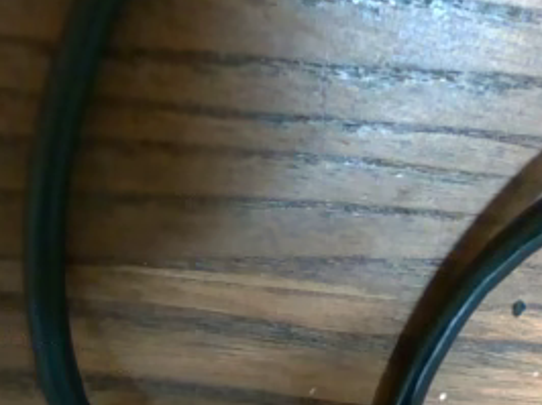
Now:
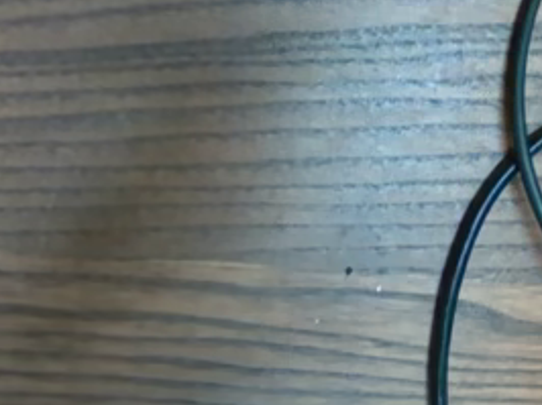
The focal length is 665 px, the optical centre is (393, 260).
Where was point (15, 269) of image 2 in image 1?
out of view
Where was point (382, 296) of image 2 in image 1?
out of view
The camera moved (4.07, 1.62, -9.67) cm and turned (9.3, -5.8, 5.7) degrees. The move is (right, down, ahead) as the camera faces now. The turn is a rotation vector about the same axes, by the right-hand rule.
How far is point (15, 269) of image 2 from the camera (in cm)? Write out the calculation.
Match in image 1: out of view, so can't triangulate
Depth ≈ 17.0 cm
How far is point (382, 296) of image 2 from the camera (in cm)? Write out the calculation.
Match in image 1: out of view, so can't triangulate
Depth ≈ 18.9 cm
